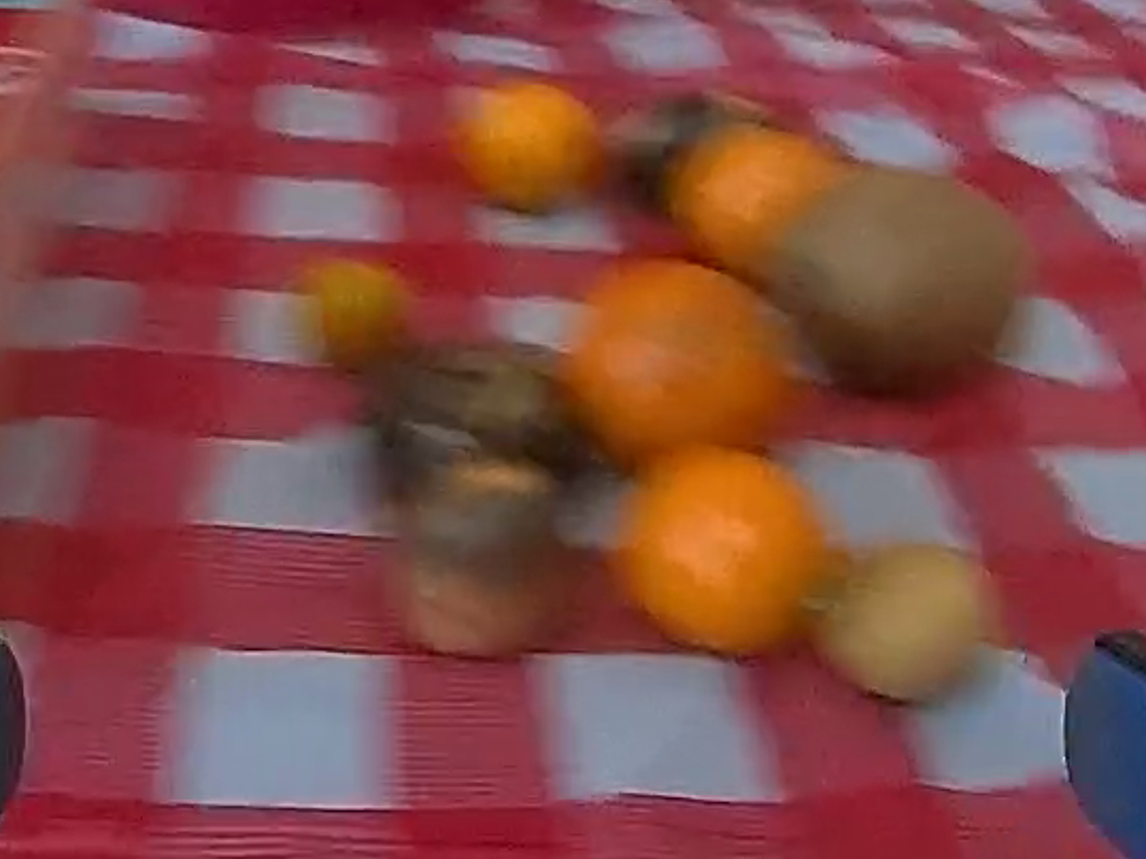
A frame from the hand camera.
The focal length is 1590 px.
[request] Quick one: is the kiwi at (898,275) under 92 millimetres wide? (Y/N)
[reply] Y
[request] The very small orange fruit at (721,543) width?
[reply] 33 millimetres
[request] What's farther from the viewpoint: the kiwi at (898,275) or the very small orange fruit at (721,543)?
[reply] the kiwi
